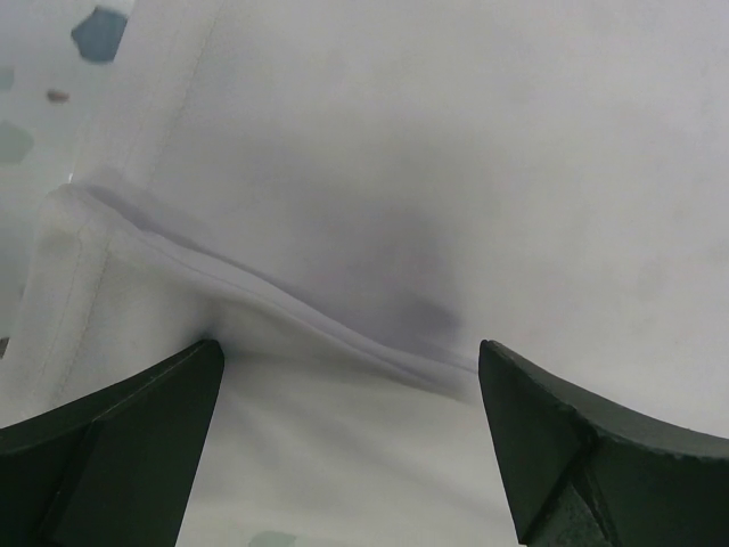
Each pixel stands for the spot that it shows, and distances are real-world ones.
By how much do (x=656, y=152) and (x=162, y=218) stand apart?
0.540 feet

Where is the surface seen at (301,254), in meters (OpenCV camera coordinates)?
(-0.023, -0.007, 0.144)

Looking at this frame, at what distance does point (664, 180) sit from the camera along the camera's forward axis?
156mm

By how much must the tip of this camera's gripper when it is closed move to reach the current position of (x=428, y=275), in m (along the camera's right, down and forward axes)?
(0.028, -0.025, 0.006)

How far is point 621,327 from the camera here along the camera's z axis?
176 millimetres

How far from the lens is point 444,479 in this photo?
0.191 meters

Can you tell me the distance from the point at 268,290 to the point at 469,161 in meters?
0.078

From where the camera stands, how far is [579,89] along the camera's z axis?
140mm

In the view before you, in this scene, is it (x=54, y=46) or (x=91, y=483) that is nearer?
(x=91, y=483)

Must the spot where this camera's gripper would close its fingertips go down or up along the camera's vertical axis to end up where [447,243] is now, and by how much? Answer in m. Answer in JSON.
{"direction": "up", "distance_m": 0.036}

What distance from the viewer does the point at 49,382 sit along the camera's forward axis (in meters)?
0.144

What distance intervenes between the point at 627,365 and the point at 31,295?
21.9cm

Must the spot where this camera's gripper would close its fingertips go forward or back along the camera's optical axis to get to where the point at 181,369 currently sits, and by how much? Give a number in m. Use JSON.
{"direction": "back", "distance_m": 0.031}

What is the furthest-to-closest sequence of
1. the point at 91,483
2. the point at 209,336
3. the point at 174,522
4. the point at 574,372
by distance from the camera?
the point at 574,372, the point at 209,336, the point at 174,522, the point at 91,483

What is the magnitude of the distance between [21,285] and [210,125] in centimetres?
7.6

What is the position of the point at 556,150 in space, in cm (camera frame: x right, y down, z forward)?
(6.1, -4.2, 14.6)

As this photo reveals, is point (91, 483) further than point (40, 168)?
No

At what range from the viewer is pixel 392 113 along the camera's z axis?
133 millimetres

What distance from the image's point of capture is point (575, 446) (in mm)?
80

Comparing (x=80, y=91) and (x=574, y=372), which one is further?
(x=574, y=372)

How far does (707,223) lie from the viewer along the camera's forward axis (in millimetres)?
166

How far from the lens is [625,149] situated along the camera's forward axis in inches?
5.89

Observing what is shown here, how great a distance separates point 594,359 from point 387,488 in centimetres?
10.1

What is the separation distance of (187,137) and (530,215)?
112 millimetres

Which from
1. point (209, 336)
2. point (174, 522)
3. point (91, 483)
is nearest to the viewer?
point (91, 483)

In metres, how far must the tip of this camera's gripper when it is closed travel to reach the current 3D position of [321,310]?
0.016

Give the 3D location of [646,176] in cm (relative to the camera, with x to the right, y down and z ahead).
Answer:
(9.6, -3.5, 15.4)
